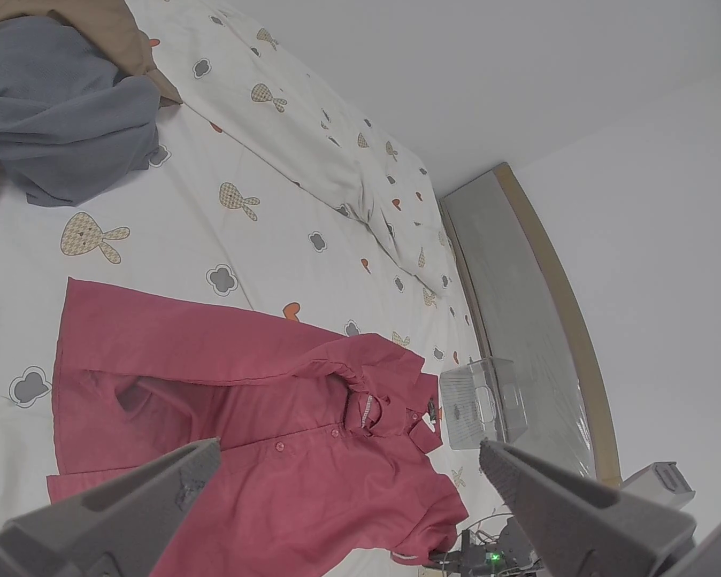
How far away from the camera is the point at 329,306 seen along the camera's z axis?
1.676 ft

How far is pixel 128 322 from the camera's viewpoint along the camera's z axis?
20.5cm

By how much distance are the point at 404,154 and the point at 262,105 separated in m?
0.74

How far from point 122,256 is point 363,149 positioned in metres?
0.72

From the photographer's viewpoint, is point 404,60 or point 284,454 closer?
point 284,454

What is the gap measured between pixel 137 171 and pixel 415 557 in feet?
2.41

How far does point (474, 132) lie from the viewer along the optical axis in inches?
44.21

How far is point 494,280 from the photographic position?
3.785 ft

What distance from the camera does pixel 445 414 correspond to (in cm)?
67.5

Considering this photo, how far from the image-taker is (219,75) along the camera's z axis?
1.480 ft

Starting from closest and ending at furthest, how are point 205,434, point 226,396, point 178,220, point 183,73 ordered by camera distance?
point 205,434
point 226,396
point 178,220
point 183,73

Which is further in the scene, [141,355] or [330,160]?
[330,160]

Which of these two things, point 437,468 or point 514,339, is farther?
point 514,339

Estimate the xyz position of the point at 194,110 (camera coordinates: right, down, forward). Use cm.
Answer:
(-31.6, -35.4, 43.8)

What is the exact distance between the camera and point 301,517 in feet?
0.94

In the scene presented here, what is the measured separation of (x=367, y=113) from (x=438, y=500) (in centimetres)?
121.1

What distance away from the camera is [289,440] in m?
0.33

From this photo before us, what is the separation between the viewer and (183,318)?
0.831 feet

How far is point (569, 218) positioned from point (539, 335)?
2.006ft

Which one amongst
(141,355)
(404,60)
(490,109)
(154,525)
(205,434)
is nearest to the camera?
(154,525)

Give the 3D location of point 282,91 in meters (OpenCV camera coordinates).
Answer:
(-0.173, -0.456, 0.549)

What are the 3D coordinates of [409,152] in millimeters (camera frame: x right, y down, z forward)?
(216, -595, 1147)

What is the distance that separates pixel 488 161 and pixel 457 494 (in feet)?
4.68
